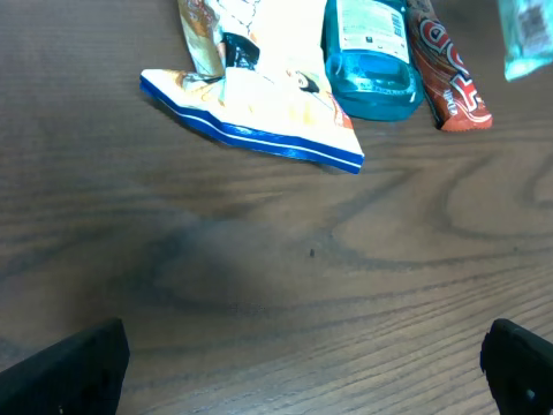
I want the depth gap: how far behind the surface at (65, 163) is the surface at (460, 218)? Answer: by 5.0 cm
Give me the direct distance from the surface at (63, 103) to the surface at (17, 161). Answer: Straight line: 4.6 cm.
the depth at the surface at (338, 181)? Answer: Somewhere near 26.4 cm.
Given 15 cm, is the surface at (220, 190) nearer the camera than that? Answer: No
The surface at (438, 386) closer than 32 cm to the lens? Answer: Yes
